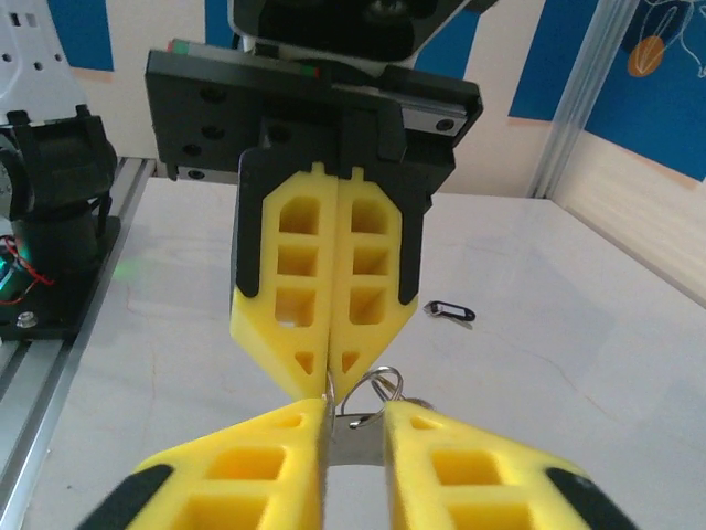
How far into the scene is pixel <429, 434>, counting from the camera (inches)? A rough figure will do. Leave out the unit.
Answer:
3
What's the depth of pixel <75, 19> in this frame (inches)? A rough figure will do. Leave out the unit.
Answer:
22
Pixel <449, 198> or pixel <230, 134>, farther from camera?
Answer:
pixel <449, 198>
